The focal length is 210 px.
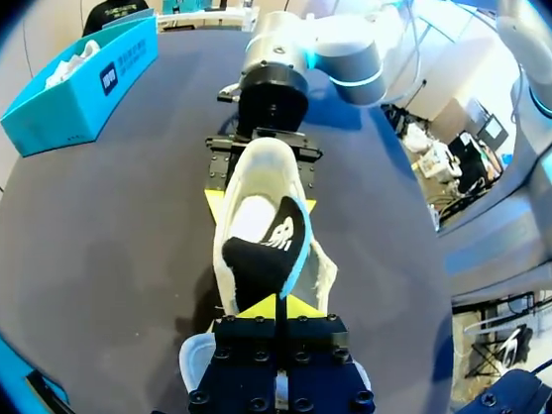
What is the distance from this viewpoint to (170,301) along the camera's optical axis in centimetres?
19.0

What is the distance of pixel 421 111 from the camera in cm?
209.5

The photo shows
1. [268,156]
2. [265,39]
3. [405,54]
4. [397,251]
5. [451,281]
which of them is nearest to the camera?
[268,156]

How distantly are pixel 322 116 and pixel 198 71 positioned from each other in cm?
30.8

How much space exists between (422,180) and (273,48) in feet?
6.597

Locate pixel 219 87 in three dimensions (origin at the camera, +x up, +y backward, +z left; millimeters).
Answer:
(249, -374, 118)

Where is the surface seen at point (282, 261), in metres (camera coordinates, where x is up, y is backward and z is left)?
(-0.032, -0.121, -0.004)

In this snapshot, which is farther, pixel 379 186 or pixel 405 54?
pixel 405 54

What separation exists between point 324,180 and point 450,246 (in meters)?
0.573

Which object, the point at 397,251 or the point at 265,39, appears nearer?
the point at 265,39

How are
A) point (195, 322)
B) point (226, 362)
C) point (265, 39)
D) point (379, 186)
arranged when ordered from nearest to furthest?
point (226, 362) < point (195, 322) < point (265, 39) < point (379, 186)

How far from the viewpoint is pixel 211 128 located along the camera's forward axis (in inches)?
12.36

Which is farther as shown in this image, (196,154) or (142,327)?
(196,154)

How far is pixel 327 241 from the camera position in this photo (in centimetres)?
26.4

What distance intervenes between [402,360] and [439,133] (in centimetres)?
312.4

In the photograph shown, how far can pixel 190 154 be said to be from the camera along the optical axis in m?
0.282

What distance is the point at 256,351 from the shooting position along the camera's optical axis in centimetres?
6.8

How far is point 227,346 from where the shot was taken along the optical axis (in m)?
0.070

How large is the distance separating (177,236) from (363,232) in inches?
9.75

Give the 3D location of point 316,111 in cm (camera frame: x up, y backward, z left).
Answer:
(19.9, -39.7, -8.3)

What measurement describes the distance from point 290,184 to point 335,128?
0.937 feet

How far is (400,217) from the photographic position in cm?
31.5

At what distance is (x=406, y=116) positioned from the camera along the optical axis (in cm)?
183.4
